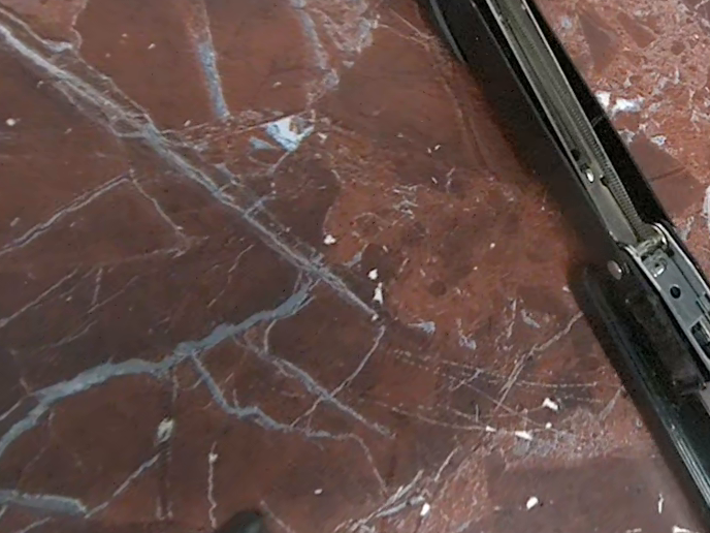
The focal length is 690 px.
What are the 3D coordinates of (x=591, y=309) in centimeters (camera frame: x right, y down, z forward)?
(7.6, 1.4, 21.9)

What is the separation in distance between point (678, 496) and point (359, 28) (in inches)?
6.80

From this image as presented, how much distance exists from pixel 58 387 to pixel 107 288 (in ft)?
0.076

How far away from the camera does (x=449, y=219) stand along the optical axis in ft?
0.723

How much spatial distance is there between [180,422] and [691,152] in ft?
0.589

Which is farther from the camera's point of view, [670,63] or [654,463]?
[670,63]

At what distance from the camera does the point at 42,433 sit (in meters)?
0.201

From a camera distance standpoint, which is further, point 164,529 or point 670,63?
point 670,63

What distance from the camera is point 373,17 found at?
0.230 metres

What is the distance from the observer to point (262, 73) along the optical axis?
0.223 meters

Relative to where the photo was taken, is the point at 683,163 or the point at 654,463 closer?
the point at 654,463

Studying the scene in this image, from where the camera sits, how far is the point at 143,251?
21.0cm

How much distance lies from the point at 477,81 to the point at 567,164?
0.146ft

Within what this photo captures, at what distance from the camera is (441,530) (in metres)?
0.204

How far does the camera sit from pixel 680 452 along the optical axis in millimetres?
210

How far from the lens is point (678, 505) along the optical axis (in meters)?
0.210

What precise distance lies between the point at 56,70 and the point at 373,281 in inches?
3.91

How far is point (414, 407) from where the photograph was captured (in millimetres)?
209

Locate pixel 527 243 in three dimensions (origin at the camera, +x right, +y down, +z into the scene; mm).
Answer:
(55, -6, 221)

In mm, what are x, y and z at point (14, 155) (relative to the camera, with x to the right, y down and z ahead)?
(-81, -29, 212)

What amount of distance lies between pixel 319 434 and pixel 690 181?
14.6 cm
